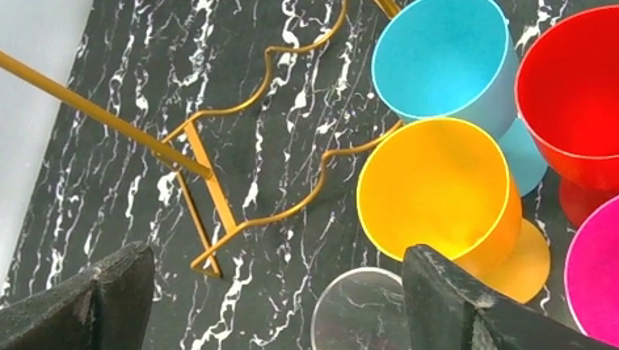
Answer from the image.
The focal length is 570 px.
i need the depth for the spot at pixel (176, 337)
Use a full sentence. The spot at pixel (176, 337) sits 56.6cm from the camera.
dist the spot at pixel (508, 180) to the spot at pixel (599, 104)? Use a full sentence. The spot at pixel (508, 180) and the spot at pixel (599, 104) sit about 10.4cm from each other.
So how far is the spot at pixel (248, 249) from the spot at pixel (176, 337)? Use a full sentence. Between the spot at pixel (248, 249) and the spot at pixel (176, 337), the distance is 11.6cm.
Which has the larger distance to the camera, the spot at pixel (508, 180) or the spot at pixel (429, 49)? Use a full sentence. Of the pair the spot at pixel (508, 180) and the spot at pixel (429, 49), the one farther out is the spot at pixel (429, 49).
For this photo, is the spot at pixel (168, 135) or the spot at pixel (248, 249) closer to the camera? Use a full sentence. Of the spot at pixel (168, 135) and the spot at pixel (248, 249), nearest the camera position is the spot at pixel (248, 249).
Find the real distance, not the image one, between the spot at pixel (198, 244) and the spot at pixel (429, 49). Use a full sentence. The actual distance between the spot at pixel (198, 244) and the spot at pixel (429, 49) is close to 33.2cm.
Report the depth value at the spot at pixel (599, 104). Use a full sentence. Along the camera's viewing axis, the spot at pixel (599, 104) is 33.8cm out.
